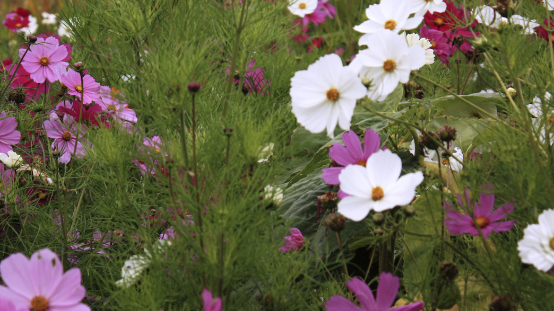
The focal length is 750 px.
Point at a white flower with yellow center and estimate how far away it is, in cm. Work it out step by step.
Position in the image: (375, 186)
Edges: (338, 203), (420, 171)
Apparent size = sqrt((420 - 338)^2 + (203 - 171)^2) = 88 px
Actual size: about 7.4 cm
Distance = focal length * actual size / apparent size = 750 * 7.4 / 88 = 63.1 cm
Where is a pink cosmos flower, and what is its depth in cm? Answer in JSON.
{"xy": [43, 295], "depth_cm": 60.3}
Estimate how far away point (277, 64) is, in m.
1.019
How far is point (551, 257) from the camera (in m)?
0.582
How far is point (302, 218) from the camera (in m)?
0.838
